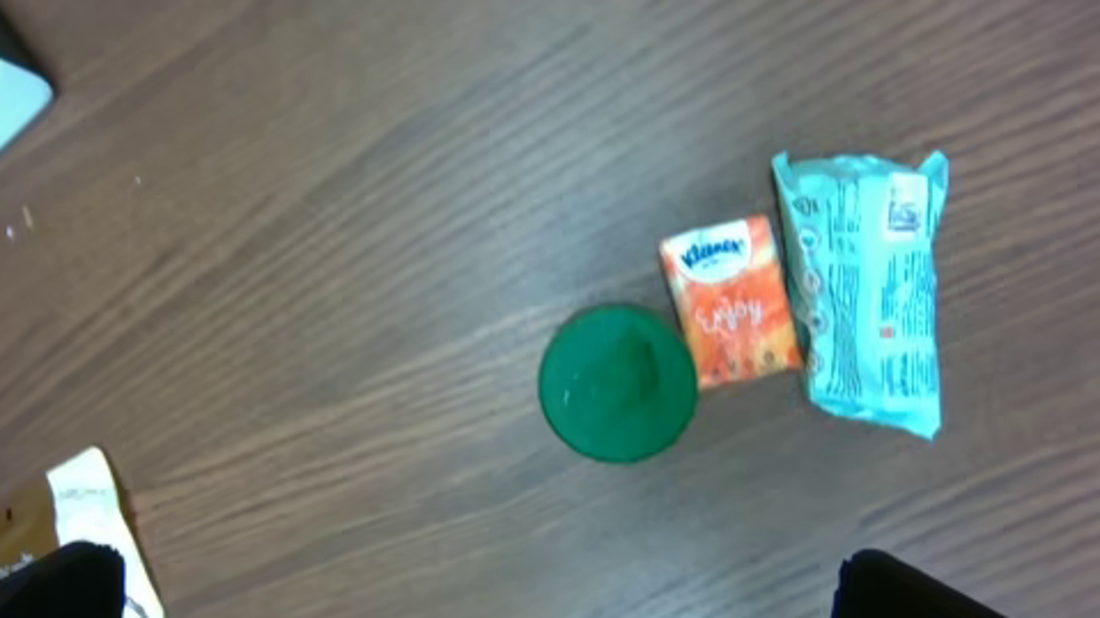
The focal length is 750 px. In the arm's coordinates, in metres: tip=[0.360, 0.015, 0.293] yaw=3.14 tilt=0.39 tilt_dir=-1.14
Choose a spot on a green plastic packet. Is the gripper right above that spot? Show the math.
Green plastic packet: at (860, 201)
Where the gripper would land: (575, 356)
Offset right in the image ~ 0.127 m
Offset up in the image ~ 0.067 m
Image right, in the arm's axes = (cos(yaw), sin(yaw)) = (cos(3.14), sin(3.14)) = (-1.000, 0.002)
Image up, in the arm's axes = (-sin(yaw), cos(yaw)) = (-0.002, -1.000)
Move = offset right * image right + offset up * image up = 0.127 * (-1.000, 0.002) + 0.067 * (-0.002, -1.000) = (-0.127, -0.067) m
Target = tip + move = (0.360, 0.015) + (-0.127, -0.067) = (0.233, -0.052) m
Length of the move = sqrt((-0.127)**2 + (-0.067)**2) = 0.144 m
Lined up (within 0.02 m)? 0.144 >= 0.02, so no
